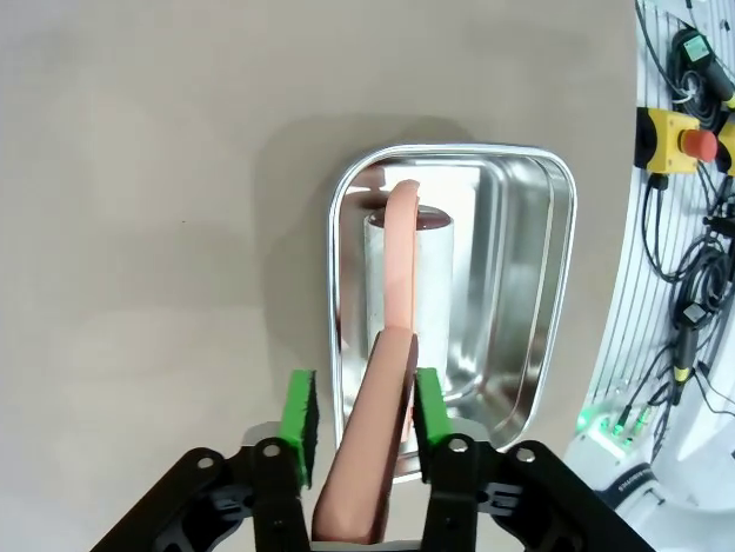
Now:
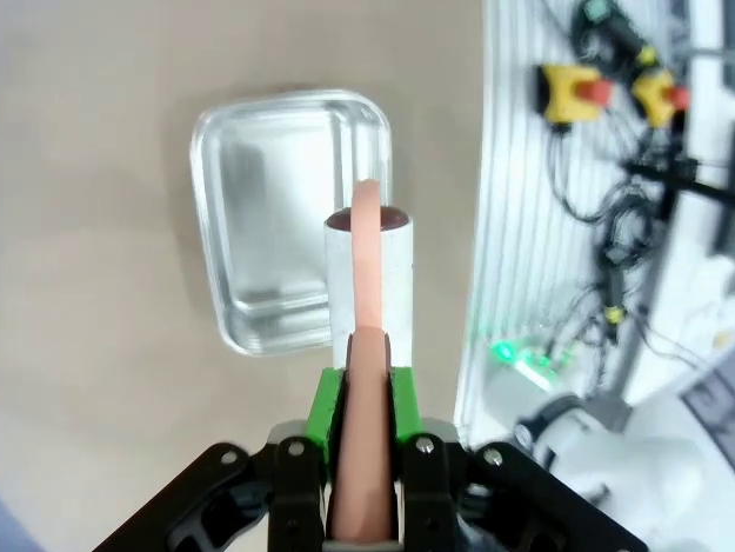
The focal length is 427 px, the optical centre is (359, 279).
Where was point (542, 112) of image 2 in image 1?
[645, 161]
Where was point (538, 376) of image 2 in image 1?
[612, 444]
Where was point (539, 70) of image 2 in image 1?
[640, 112]
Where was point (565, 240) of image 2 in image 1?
[648, 299]
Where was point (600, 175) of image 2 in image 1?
[683, 230]
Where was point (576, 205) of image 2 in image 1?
[662, 262]
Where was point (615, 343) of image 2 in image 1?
[677, 402]
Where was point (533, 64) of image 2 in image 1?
[637, 106]
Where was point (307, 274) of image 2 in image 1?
hidden
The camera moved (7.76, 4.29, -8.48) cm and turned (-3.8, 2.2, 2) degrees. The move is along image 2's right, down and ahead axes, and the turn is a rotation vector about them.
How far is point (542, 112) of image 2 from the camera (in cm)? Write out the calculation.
Match in image 1: (645, 161)
Lens distortion: too large to triangulate
Depth ≈ 53.0 cm
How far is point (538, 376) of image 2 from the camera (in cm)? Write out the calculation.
Match in image 1: (612, 444)
Lens distortion: too large to triangulate
Depth ≈ 64.7 cm
